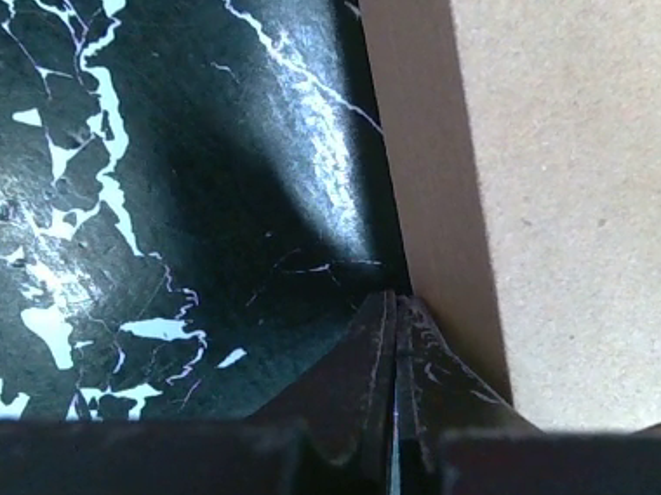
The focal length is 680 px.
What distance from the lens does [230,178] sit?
5.51 inches

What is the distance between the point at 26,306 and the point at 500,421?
3.89 inches

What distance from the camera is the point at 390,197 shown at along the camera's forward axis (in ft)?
0.482

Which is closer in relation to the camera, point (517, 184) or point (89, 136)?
point (517, 184)

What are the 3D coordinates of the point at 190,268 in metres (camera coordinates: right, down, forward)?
(-0.028, 0.004, 0.143)

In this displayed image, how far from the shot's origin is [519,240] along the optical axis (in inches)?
3.98

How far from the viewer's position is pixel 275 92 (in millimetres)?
137

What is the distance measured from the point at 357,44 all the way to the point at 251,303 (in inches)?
2.30

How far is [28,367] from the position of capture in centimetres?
14.2

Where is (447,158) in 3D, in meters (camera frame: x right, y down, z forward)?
(0.019, -0.014, 0.108)

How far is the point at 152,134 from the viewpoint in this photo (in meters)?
0.135

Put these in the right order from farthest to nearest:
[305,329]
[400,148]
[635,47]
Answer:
[305,329] > [400,148] > [635,47]

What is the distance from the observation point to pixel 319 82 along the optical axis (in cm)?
13.8

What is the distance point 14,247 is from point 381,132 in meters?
0.075

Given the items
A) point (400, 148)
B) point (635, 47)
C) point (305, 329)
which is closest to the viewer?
point (635, 47)

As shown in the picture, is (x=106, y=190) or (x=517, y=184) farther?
(x=106, y=190)

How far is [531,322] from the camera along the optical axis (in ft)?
0.344

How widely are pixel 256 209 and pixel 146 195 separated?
22mm

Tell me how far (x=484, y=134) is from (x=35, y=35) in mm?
85

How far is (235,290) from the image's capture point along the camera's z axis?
0.146 meters

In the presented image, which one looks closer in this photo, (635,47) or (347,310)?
(635,47)

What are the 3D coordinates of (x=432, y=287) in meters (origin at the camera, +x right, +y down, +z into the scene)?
(0.020, 0.008, 0.133)

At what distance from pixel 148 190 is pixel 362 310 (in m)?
0.048
